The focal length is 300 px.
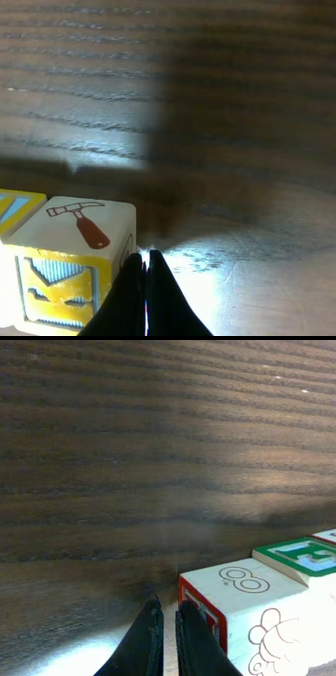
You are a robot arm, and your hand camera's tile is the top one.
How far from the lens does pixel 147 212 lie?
10.0 centimetres

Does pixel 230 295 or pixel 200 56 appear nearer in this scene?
pixel 200 56

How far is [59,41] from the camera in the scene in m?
0.085

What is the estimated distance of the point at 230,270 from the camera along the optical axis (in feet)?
0.340

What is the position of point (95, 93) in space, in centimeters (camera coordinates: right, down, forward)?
(-2.2, -2.2, 8.9)

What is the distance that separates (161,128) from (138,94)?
0.46 inches

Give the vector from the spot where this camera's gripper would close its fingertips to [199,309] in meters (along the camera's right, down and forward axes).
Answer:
(0.020, 0.017, 0.016)

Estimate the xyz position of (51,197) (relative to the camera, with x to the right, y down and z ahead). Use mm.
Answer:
(-40, 10, 102)

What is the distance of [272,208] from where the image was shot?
3.73 inches

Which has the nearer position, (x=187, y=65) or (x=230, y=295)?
(x=187, y=65)

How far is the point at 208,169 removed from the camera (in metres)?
0.093

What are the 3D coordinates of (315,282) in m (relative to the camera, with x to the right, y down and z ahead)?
(0.047, 0.037, 0.102)

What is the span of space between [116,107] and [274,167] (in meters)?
0.050

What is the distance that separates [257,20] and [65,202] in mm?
77

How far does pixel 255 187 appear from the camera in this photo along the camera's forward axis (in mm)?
93

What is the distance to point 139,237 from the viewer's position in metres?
0.103

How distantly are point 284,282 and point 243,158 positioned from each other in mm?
45

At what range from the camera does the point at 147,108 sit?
8.9 centimetres

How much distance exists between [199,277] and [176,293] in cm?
4.1

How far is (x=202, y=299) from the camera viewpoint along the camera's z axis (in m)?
0.109

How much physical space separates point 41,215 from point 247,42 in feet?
0.251

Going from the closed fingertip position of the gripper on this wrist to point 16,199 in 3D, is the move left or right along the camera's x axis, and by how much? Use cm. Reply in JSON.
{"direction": "left", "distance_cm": 4.1}

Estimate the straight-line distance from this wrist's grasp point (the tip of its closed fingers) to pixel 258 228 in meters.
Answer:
0.040
